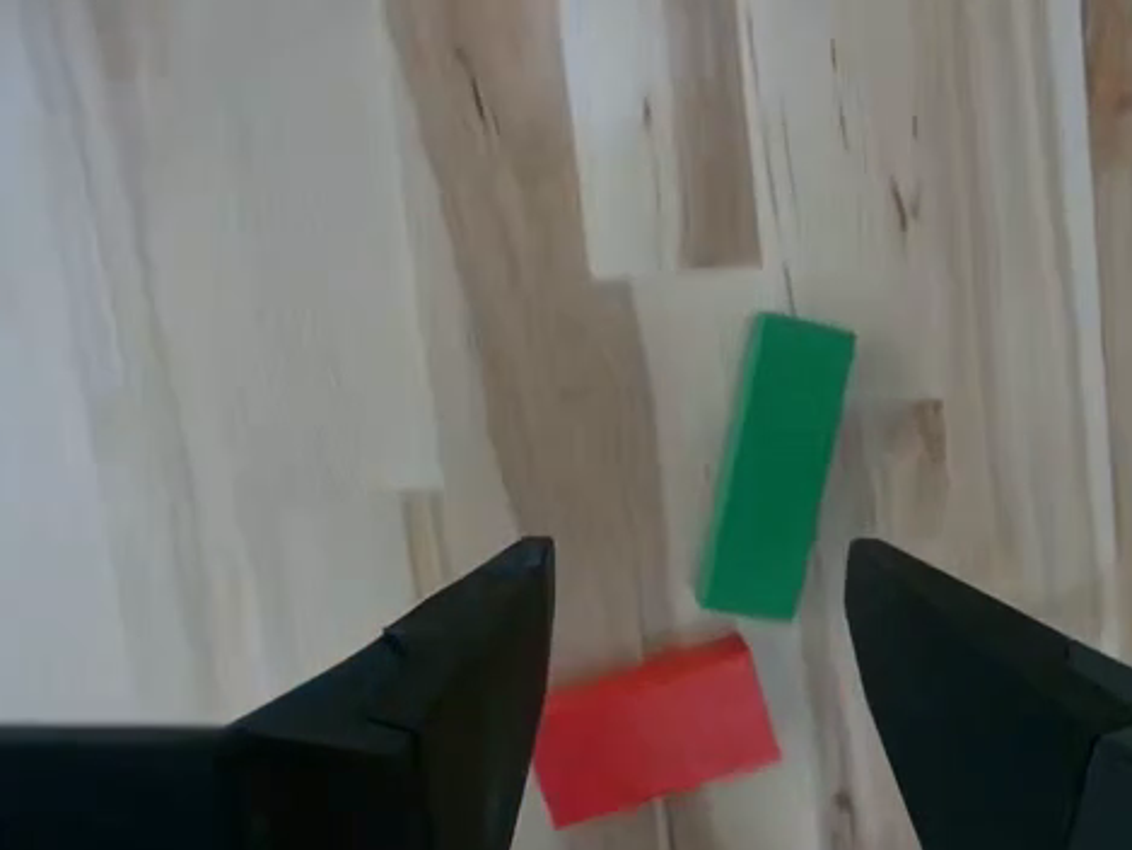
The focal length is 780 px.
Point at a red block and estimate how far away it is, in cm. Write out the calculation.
Location: (655, 728)
Endpoints: (629, 669), (668, 793)
Apparent size = sqrt((668 - 629)**2 + (793 - 669)**2) = 130 px
Physical size ~ 3.4 cm
Distance from the camera = focal length * physical size / apparent size = 780 * 3.4 / 130 = 20.4 cm
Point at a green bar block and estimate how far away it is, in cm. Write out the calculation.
Location: (785, 426)
Endpoints: (743, 613), (807, 321)
Apparent size = sqrt((807 - 743)**2 + (613 - 321)**2) = 299 px
Physical size ~ 7.4 cm
Distance from the camera = focal length * physical size / apparent size = 780 * 7.4 / 299 = 19.3 cm
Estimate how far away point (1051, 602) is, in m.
0.21
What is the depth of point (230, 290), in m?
0.20
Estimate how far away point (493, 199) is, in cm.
19.8
